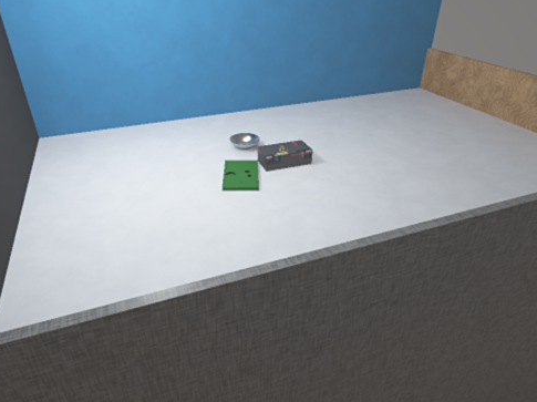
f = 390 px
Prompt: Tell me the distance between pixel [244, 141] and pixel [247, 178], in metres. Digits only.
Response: 0.273

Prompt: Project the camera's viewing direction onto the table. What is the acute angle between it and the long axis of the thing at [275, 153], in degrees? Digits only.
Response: 69

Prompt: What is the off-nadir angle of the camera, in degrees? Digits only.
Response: 57

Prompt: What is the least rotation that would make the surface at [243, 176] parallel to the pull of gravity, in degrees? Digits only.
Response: 88

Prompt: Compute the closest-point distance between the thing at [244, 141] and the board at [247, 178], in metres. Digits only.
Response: 0.075

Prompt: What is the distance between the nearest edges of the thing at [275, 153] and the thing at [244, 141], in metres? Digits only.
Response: 0.064

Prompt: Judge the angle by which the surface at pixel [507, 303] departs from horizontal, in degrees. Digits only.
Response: 90

